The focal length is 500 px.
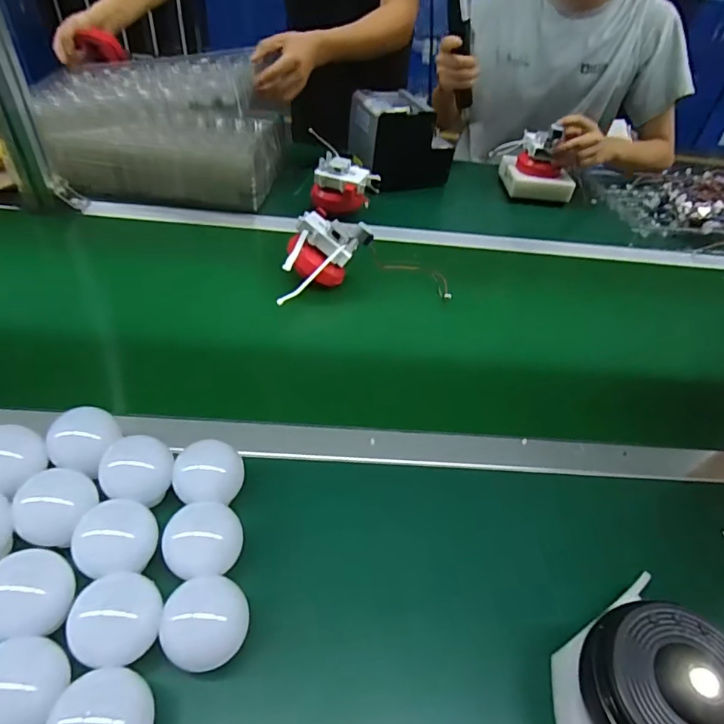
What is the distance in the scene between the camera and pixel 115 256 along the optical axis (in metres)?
0.875

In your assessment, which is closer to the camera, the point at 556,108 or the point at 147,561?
the point at 147,561

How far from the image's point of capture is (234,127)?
951 mm

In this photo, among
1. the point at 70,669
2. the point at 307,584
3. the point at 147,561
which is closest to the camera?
the point at 70,669

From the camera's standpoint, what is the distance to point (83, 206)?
2.597 feet

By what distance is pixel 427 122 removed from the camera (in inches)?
34.95

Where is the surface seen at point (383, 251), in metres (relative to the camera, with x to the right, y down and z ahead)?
(0.041, -0.209, 0.940)

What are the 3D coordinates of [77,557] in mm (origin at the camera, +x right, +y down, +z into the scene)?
(-215, 148, 375)

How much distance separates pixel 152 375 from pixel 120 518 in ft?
2.010

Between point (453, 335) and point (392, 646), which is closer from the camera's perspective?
point (392, 646)

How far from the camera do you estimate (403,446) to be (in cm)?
54.2

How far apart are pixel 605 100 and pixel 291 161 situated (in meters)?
0.648

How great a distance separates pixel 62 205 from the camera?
76.7 centimetres

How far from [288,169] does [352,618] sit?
794 millimetres

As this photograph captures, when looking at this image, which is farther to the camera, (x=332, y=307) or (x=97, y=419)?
(x=332, y=307)

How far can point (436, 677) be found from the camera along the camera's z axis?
15.43 inches

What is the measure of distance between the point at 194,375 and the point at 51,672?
688 millimetres

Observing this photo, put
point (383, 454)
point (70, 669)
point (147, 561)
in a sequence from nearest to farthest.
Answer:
1. point (70, 669)
2. point (147, 561)
3. point (383, 454)

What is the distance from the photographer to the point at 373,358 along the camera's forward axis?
100.5 centimetres

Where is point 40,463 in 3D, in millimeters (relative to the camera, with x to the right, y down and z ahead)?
(-282, 89, 435)

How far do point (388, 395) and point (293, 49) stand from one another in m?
0.639

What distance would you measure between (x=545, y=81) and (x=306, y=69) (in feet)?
1.704

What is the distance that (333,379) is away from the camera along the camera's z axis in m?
1.006
